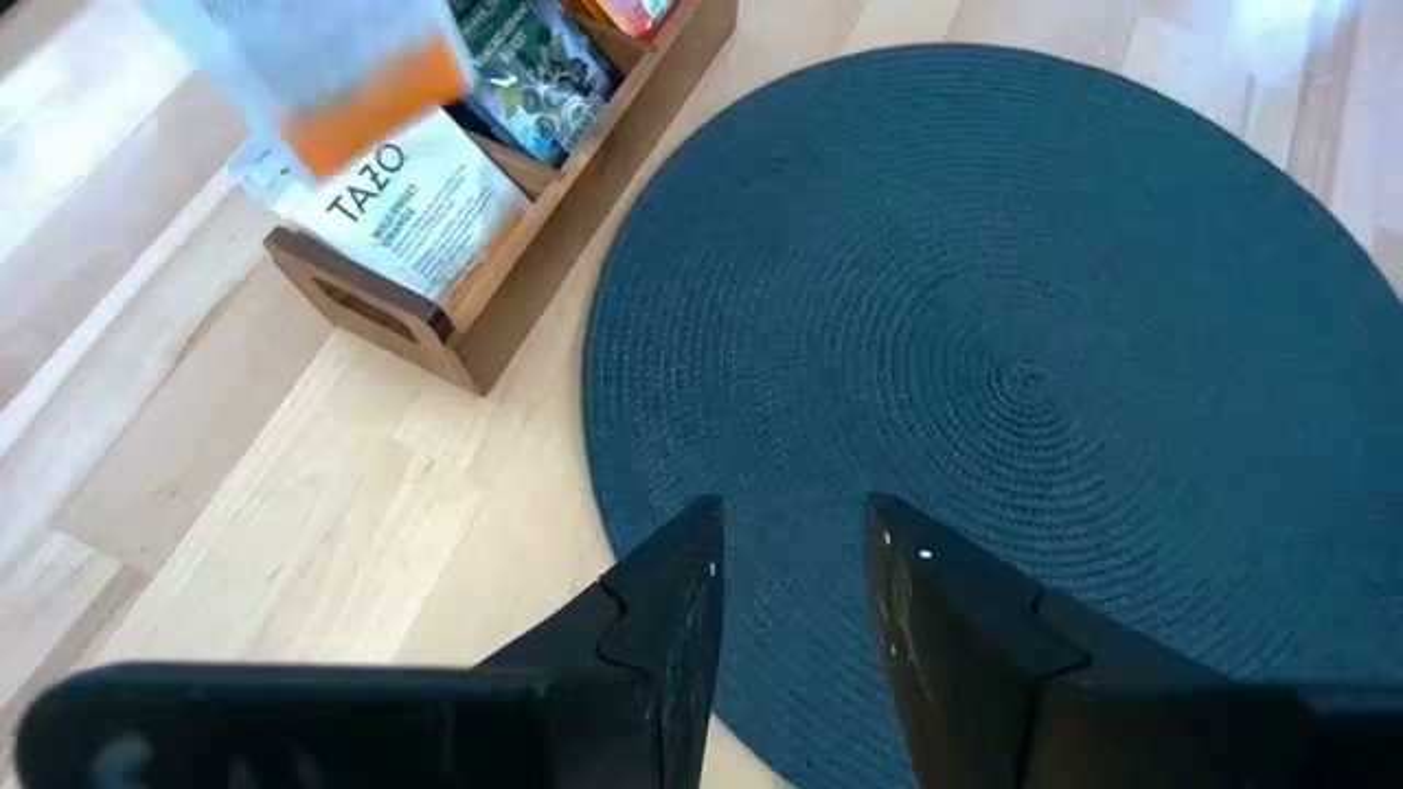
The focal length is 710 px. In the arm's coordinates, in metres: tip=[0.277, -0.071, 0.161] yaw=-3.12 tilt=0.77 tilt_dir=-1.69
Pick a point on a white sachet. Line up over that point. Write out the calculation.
White sachet: at (406, 196)
Spot straight below the gripper: (679, 634)
Gap right in the image ≈ -0.103 m
Gap up in the image ≈ 0.140 m
Image right, in the arm's axes = (cos(yaw), sin(yaw)) = (cos(-3.12), sin(-3.12)) = (-1.000, -0.022)
Image up, in the arm's axes = (-sin(yaw), cos(yaw)) = (0.022, -1.000)
Move = gap right × image right + gap up × image up = -0.103 × (-1.000, -0.022) + 0.140 × (0.022, -1.000) = (0.106, -0.138) m
Target = tip + move = (0.277, -0.071) + (0.106, -0.138) = (0.383, -0.209) m
Distance to move = √(0.106² + (-0.138)²) = 0.174 m
Lined up already (within 0.02 m)? 0.174 ≥ 0.02, so no
